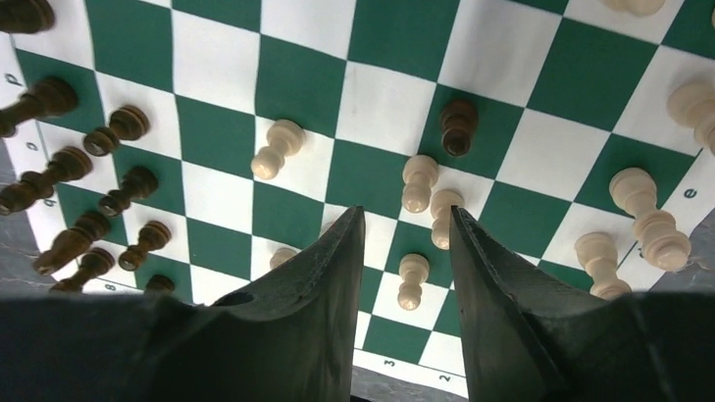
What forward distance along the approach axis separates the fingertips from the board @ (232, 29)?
2.7in
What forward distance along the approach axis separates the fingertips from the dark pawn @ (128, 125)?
2.2in
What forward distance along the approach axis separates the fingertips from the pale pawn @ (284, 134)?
1.8in
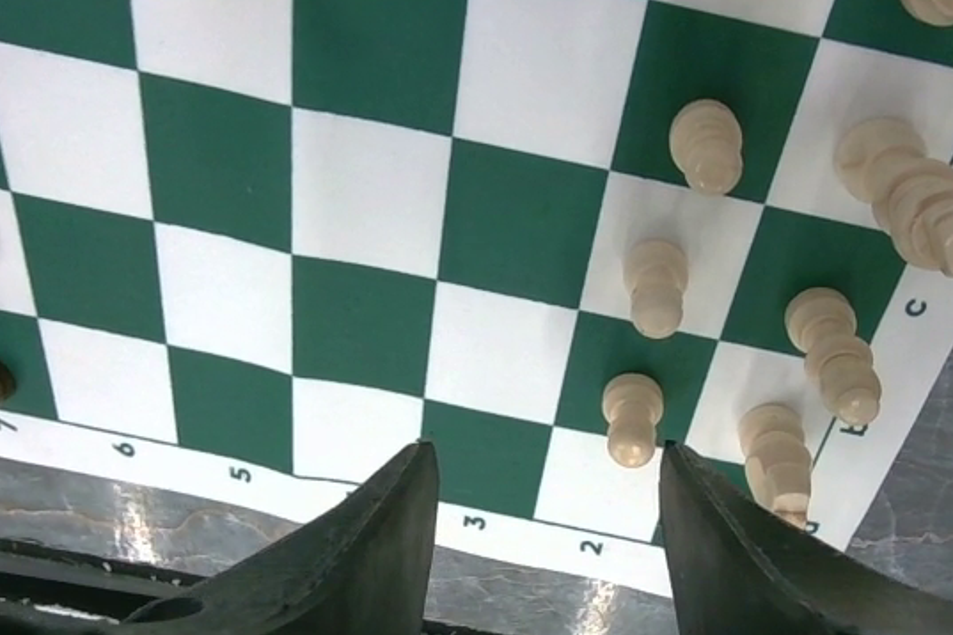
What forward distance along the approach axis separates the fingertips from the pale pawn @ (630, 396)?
1.6in
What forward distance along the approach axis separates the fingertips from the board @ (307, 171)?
2.9in
